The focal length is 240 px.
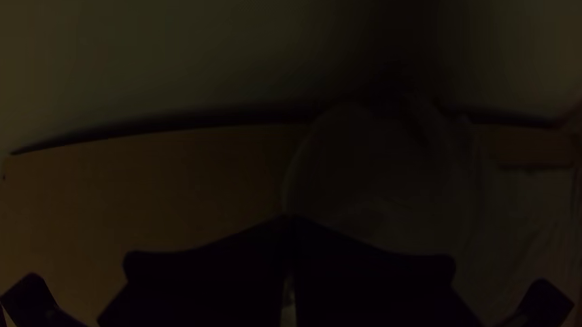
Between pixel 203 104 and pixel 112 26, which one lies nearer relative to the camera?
pixel 112 26

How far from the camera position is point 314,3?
0.115m

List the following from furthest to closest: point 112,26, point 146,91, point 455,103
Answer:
point 455,103
point 146,91
point 112,26

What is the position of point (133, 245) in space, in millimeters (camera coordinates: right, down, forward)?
(-111, 59, 131)

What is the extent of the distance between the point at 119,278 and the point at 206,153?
118mm

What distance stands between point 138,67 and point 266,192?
5.08 inches

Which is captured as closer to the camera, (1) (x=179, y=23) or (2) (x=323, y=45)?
(1) (x=179, y=23)

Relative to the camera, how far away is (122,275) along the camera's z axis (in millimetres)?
121

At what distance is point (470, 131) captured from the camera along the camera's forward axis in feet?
0.542

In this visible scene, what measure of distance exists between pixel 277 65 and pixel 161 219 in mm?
134

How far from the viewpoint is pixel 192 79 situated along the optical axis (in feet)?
0.501

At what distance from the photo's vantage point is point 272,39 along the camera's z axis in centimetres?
13.4

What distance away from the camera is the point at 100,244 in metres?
0.127

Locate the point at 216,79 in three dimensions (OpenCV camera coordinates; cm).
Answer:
(-5.4, -6.1, 15.7)

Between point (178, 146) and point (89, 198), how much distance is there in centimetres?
9.5

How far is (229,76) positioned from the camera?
6.19 inches

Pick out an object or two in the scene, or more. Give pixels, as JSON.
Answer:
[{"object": "t-shirt", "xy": [385, 190]}]

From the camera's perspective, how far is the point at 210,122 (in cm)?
18.7
